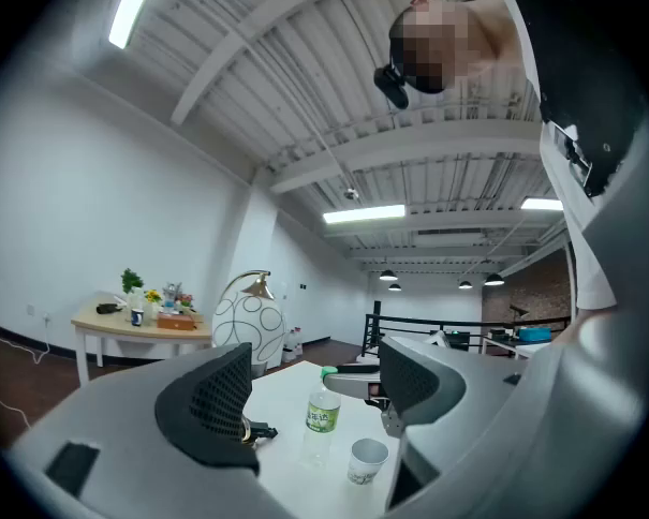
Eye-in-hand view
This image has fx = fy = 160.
[request] Checking: how far is the spot at pixel x=191, y=313 from my camera right now? In feet, please.
[reply] 3.5 feet
[request] Distance to the spot at pixel x=461, y=302 exceeds distance to the spot at pixel x=307, y=308 by how much? In feet, please.
[reply] 2.4 feet
[request] Which is closer to where the photo was taken from, the spot at pixel x=373, y=145 or the spot at pixel x=249, y=231?
[reply] the spot at pixel x=373, y=145
[request] Which is nearer to the camera, would you say: the spot at pixel x=365, y=194 or the spot at pixel x=185, y=249?
[reply] the spot at pixel x=185, y=249
